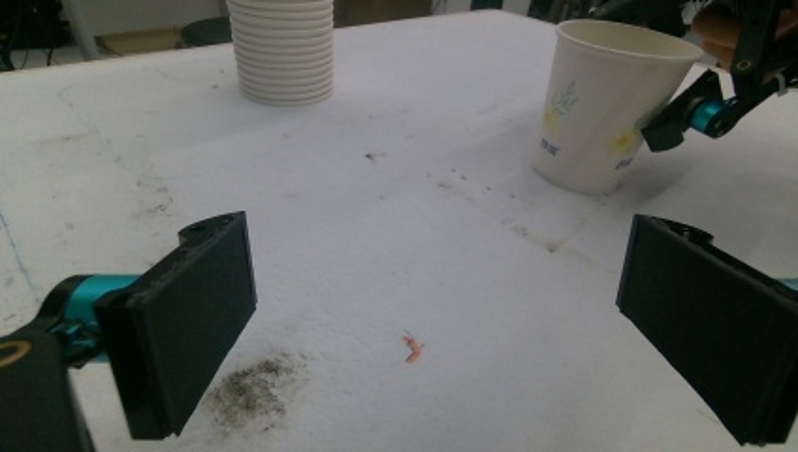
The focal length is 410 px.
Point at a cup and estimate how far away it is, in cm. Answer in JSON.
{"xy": [622, 64], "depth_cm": 19.3}
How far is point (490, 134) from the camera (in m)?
0.29
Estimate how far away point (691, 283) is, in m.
0.08
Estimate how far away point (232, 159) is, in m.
0.24
